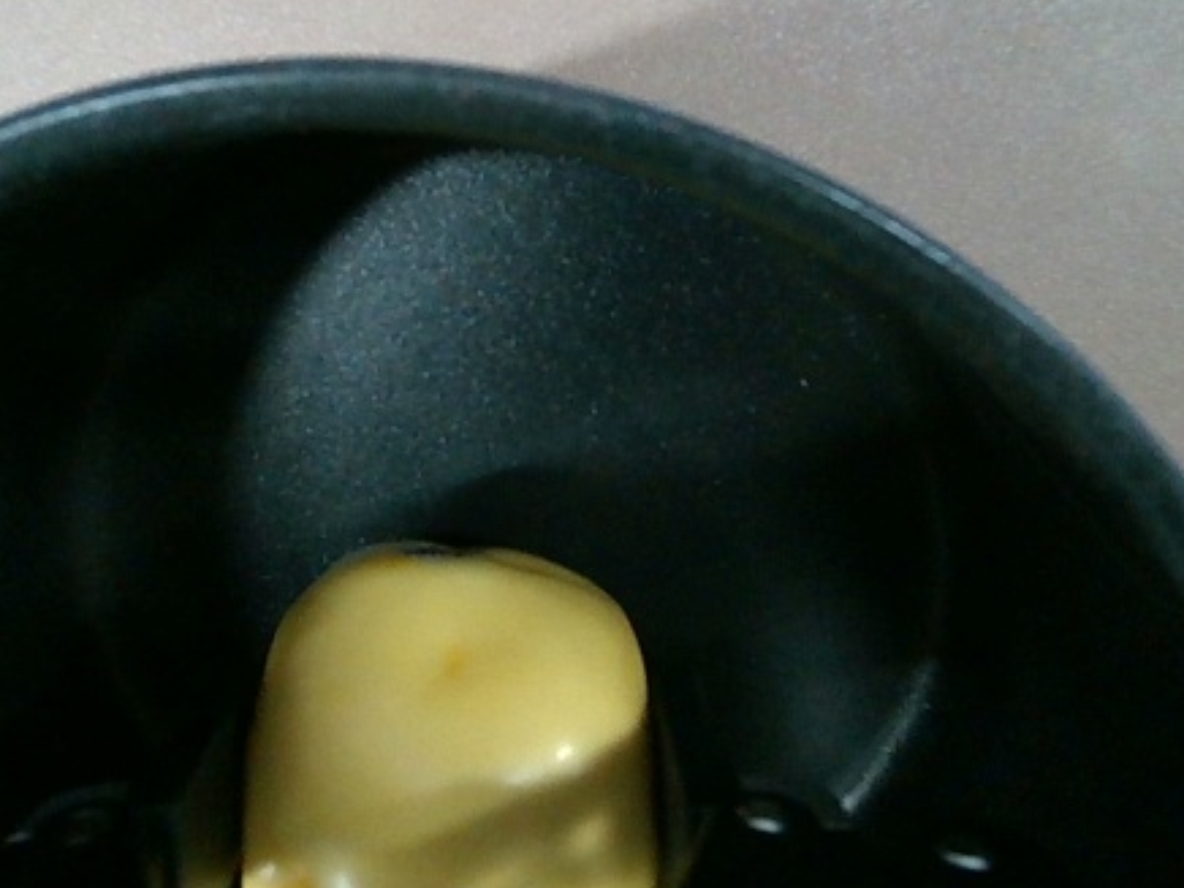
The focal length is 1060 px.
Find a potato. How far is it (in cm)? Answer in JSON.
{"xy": [444, 767], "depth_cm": 12.9}
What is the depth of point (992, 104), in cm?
15.4
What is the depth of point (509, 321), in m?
0.167
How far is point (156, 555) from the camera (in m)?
0.183
